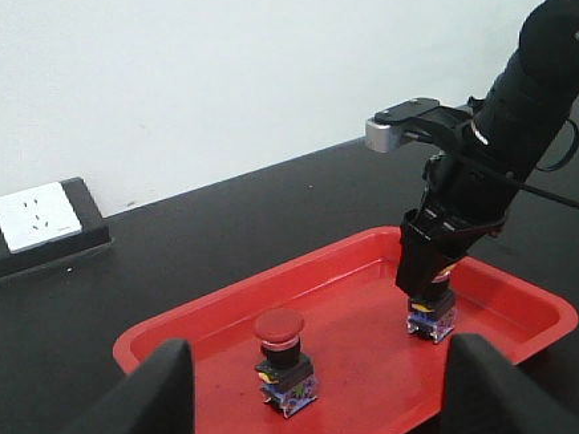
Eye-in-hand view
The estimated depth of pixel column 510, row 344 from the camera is 55 cm.
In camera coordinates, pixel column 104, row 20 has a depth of 86 cm.
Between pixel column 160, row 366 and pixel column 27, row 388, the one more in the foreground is pixel column 160, row 366.
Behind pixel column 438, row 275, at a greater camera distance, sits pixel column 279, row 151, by 52 cm.
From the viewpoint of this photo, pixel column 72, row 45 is 85 cm away.
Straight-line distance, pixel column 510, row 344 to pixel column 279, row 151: 59 cm.
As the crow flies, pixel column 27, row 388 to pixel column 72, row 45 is 45 cm.
